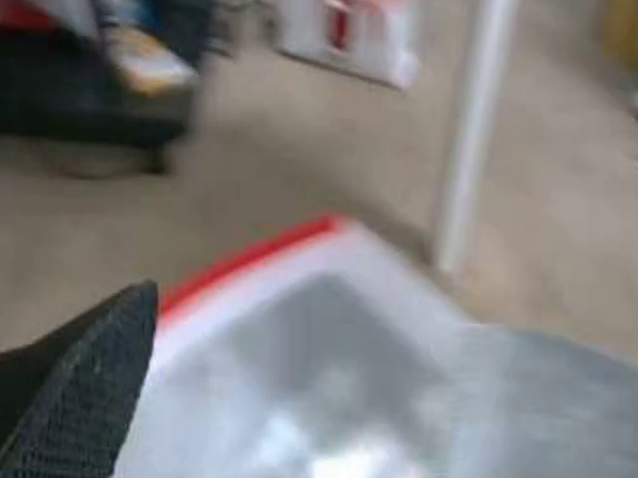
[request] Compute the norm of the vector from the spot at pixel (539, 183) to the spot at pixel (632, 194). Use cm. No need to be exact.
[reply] 18 cm
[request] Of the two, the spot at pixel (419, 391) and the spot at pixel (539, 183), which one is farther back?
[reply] the spot at pixel (539, 183)
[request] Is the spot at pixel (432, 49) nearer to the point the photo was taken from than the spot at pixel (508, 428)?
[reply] no
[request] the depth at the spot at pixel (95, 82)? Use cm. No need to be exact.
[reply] 101 cm
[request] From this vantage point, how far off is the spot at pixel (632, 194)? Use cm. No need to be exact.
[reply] 114 cm
